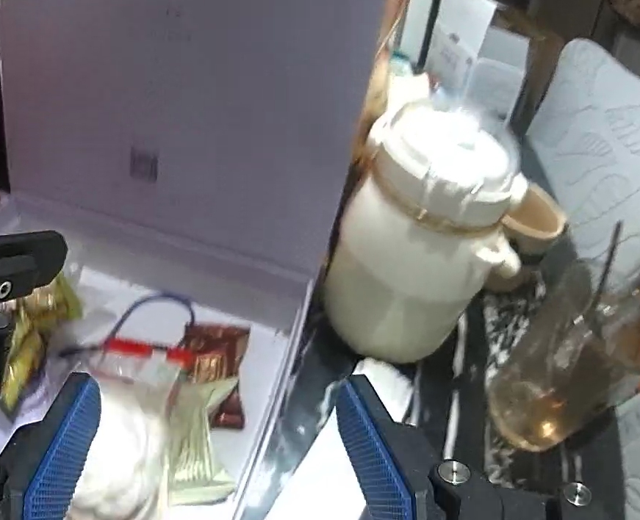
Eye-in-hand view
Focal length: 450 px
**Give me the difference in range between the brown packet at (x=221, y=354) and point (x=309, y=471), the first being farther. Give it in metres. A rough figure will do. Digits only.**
0.05

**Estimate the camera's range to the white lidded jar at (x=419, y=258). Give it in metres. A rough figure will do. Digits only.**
0.24

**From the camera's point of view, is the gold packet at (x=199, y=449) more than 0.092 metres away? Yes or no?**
Yes.

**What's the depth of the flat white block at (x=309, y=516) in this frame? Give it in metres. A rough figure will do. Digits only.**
0.20

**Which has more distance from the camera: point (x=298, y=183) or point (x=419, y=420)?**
point (x=419, y=420)

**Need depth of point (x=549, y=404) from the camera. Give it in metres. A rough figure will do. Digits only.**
0.25

